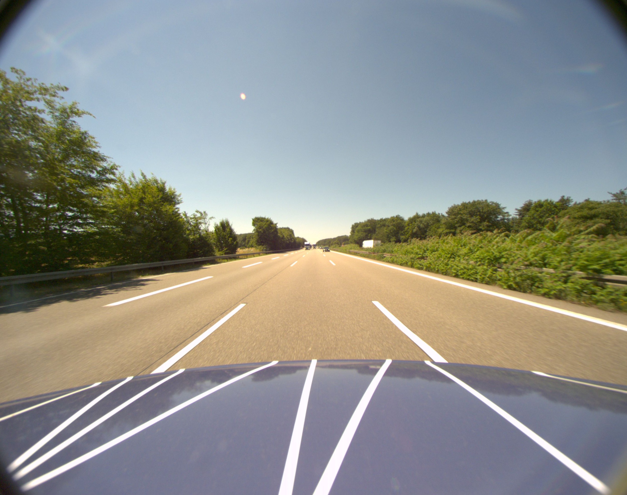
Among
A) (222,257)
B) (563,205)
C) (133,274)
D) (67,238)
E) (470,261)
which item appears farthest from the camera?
(563,205)

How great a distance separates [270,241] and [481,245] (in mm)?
51928

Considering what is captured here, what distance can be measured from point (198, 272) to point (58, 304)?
8.29 meters

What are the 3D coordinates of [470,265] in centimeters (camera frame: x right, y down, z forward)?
(672, 68, 952)

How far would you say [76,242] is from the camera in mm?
11164

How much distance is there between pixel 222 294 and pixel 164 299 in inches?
72.3

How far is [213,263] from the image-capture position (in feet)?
78.4

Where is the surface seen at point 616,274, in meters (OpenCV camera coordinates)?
(6.93, 0.56, 5.05)

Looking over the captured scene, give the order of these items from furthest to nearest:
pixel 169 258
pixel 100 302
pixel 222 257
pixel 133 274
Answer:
pixel 222 257, pixel 169 258, pixel 133 274, pixel 100 302

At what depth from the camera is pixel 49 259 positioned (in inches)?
402

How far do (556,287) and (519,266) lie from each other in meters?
1.51

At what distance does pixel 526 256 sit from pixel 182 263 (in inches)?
826

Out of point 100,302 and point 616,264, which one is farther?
point 100,302

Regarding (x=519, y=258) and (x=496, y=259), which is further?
(x=496, y=259)

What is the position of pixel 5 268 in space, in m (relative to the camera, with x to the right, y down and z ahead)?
(-11.94, 0.73, 8.50)

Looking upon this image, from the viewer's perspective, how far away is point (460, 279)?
932 cm

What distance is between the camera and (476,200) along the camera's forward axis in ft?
258

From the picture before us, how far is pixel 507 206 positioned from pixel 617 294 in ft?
319

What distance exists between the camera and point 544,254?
6.97m

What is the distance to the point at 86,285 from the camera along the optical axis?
1119 centimetres

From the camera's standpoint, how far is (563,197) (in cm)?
6575

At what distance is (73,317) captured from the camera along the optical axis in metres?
5.71

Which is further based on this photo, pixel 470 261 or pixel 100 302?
pixel 470 261
